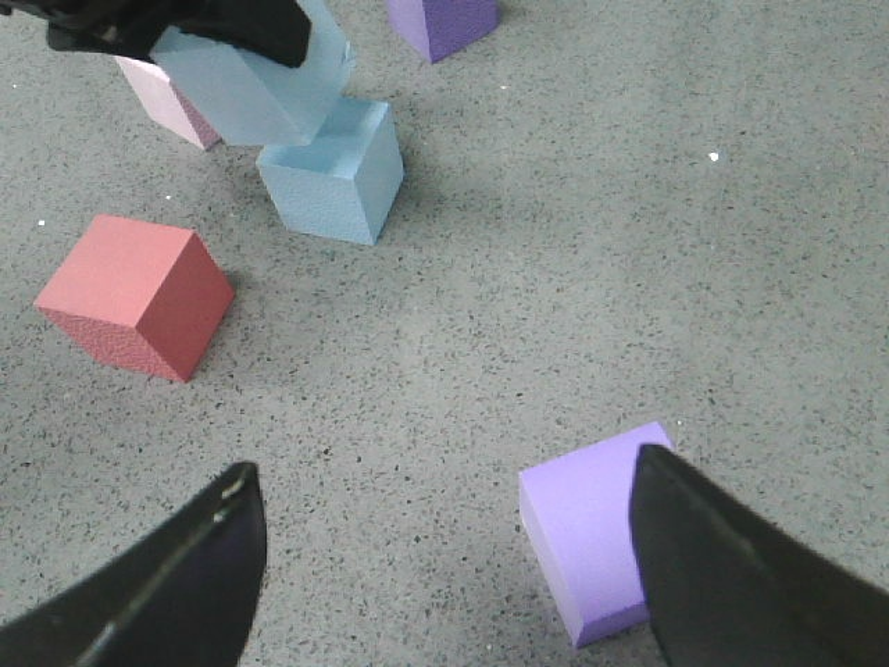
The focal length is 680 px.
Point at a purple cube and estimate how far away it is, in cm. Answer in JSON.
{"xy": [436, 27], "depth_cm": 48.3}
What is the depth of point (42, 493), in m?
0.354
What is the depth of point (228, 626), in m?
0.095
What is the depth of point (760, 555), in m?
0.079
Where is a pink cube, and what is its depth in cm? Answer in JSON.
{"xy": [140, 295], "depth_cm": 34.0}
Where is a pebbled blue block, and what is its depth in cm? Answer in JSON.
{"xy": [331, 186], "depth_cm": 37.9}
